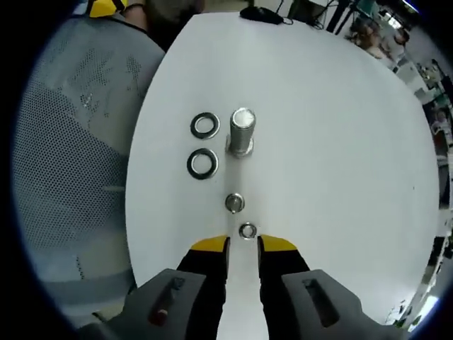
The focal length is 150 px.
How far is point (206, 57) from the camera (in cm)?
20.2
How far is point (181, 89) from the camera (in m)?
0.189
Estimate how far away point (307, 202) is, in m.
0.164
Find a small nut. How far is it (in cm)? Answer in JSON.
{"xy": [248, 230], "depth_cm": 15.8}
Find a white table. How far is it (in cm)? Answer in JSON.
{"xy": [340, 127], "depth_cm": 18.2}
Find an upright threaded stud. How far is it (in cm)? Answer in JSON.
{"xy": [241, 132], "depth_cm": 11.0}
